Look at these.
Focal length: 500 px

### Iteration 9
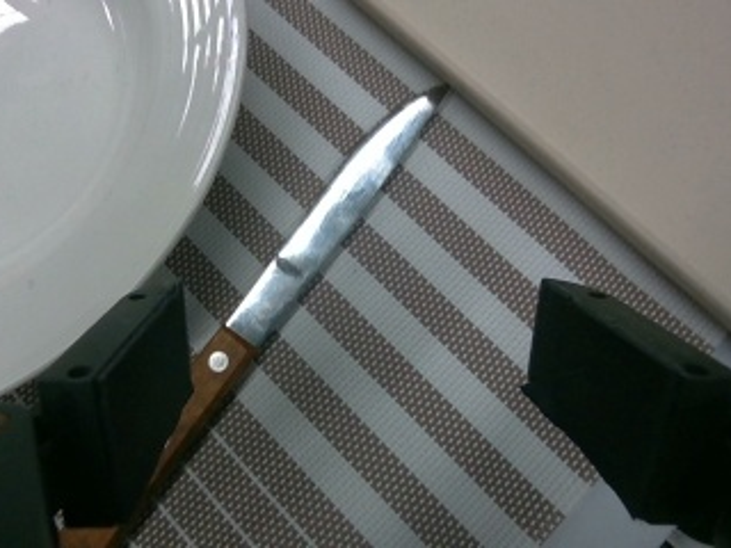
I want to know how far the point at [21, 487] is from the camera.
around 1.9 inches
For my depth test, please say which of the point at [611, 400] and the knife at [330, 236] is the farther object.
the knife at [330, 236]

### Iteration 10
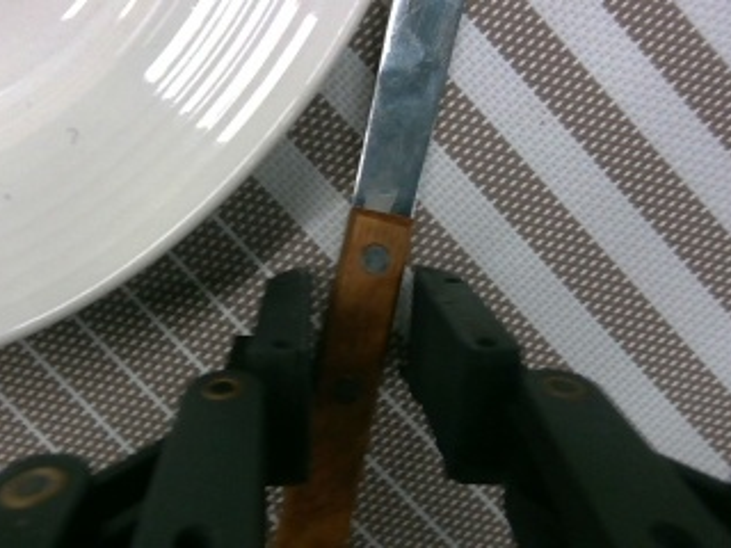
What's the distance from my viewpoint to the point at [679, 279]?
around 4.8 inches
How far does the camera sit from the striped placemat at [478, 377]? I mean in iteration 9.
around 6.3 inches

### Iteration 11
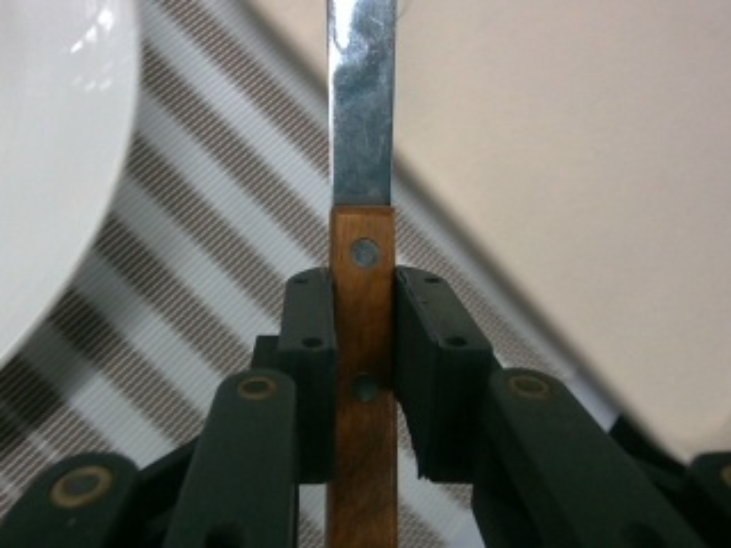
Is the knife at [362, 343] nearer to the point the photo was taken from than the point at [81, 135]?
yes
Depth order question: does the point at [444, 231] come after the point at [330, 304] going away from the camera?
yes
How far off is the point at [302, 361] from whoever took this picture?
around 2.8 inches

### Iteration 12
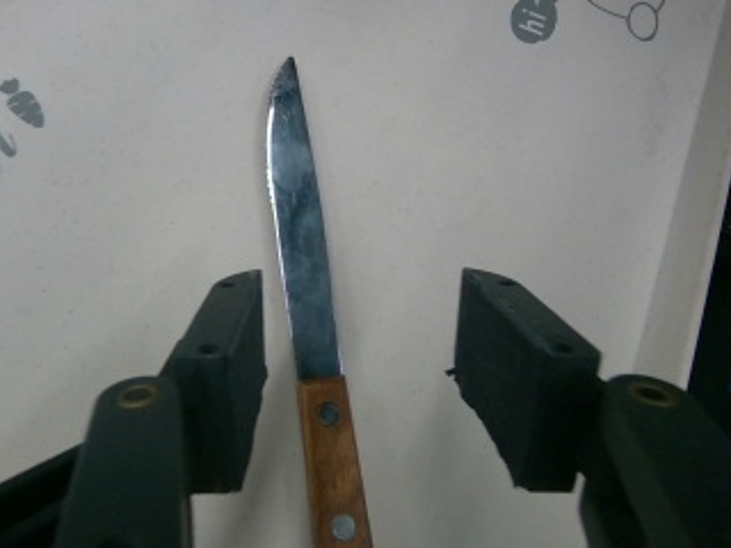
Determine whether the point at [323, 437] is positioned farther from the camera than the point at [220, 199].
no
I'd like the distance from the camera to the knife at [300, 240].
around 6.0 inches
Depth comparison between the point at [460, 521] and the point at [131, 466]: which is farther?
the point at [460, 521]
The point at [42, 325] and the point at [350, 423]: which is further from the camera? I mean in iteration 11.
the point at [42, 325]
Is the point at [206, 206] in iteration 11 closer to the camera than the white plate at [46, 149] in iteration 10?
no
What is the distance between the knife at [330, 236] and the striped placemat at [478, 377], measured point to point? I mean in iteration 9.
around 2.6 inches
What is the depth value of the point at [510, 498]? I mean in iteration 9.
around 6.0 inches
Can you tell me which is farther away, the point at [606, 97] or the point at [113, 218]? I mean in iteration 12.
the point at [606, 97]
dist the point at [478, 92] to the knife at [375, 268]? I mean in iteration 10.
around 2.0 inches
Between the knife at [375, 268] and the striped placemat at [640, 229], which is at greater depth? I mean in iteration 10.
the striped placemat
